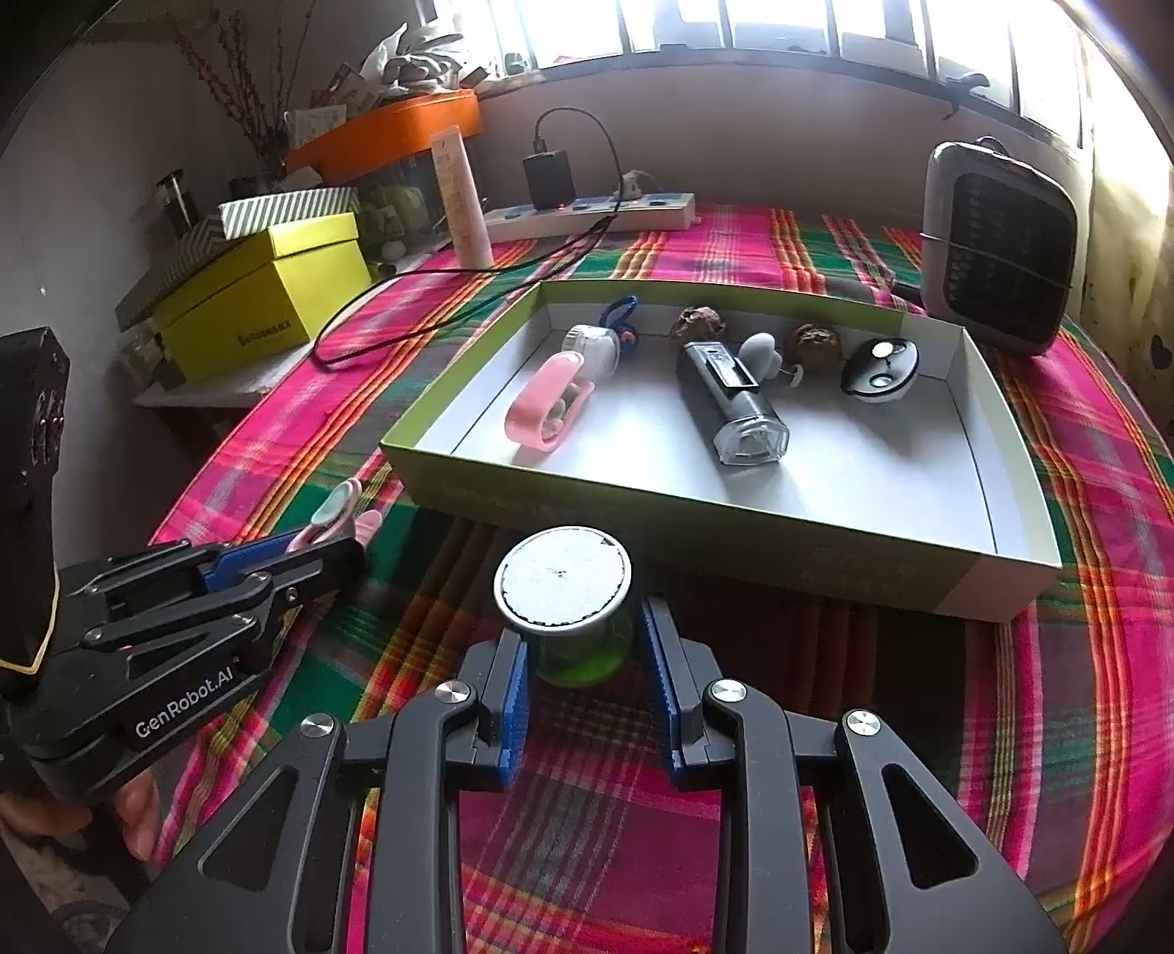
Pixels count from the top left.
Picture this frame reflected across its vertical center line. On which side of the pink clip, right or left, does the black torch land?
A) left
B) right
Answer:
A
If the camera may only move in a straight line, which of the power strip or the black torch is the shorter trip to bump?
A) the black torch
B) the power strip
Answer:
A
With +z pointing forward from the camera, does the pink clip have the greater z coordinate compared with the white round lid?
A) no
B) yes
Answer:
B
